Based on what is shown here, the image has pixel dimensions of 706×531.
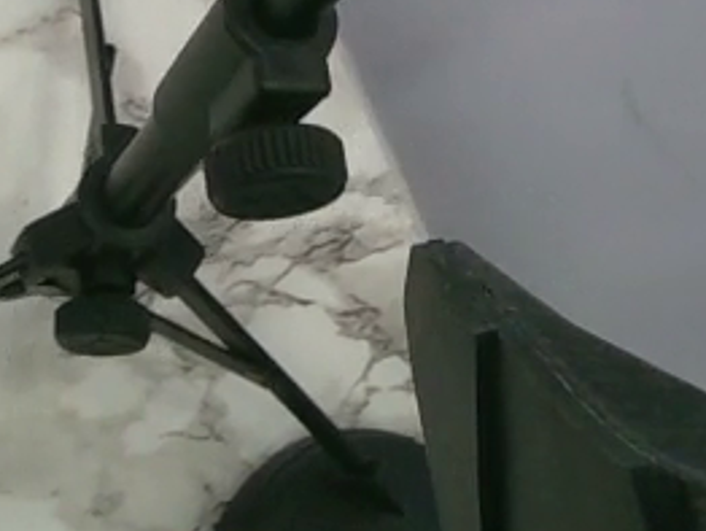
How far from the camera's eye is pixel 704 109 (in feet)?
1.076

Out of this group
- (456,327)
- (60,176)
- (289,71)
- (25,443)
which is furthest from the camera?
(60,176)

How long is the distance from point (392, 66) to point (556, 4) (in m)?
0.073

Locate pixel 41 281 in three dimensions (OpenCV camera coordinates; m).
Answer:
(-0.074, 0.004, 0.249)

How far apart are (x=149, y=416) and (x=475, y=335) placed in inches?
8.28

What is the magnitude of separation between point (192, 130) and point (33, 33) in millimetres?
152

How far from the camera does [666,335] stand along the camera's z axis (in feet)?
1.192

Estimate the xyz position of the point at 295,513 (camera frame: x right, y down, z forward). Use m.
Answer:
(-0.017, 0.070, 0.312)

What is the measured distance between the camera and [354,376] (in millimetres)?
349

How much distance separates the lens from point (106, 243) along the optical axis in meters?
0.230

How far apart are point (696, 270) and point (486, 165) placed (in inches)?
3.28

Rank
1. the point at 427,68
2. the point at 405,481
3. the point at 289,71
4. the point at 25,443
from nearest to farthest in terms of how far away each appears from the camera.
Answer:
the point at 289,71, the point at 25,443, the point at 405,481, the point at 427,68

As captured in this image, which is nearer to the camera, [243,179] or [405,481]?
[243,179]

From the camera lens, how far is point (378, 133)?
0.390 metres

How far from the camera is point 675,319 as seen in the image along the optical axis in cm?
35.9

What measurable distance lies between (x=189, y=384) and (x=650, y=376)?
0.231 m

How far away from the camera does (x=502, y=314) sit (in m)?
0.113

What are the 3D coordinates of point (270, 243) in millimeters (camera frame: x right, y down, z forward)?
(-27, -7, 342)

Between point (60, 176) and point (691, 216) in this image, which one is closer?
point (60, 176)

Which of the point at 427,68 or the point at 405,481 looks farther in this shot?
the point at 427,68

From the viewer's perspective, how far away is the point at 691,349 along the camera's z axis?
1.175ft

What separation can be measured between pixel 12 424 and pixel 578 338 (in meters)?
0.213

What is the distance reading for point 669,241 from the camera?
0.351 m
